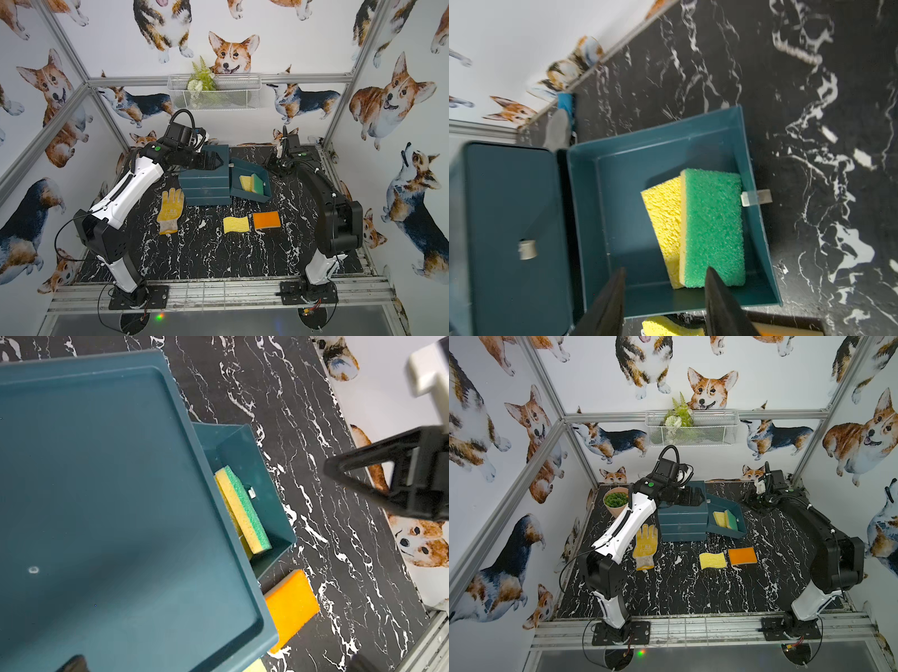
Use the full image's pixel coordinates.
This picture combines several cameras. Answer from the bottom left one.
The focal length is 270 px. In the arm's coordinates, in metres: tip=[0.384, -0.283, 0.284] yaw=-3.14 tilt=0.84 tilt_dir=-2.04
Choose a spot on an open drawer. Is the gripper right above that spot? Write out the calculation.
Open drawer: pixel (239, 445)
Where the gripper would land: (178, 646)
Error right in the image ≈ 0.143 m
Error up in the image ≈ 0.227 m
Image right, in the arm's axes = (cos(yaw), sin(yaw)) = (cos(-3.14), sin(-3.14)) = (-1.000, -0.002)
Image up, in the arm's axes = (-sin(yaw), cos(yaw)) = (0.002, -1.000)
Move = error right × image right + error up × image up = 0.143 × (-1.000, -0.002) + 0.227 × (0.002, -1.000) = (-0.143, -0.227) m
New position = tip + move = (0.384, -0.283) + (-0.143, -0.227) = (0.241, -0.510) m
Length of the move = √((-0.143)² + (-0.227)²) = 0.268 m
Lined up (within 0.02 m)? 0.268 ≥ 0.02, so no
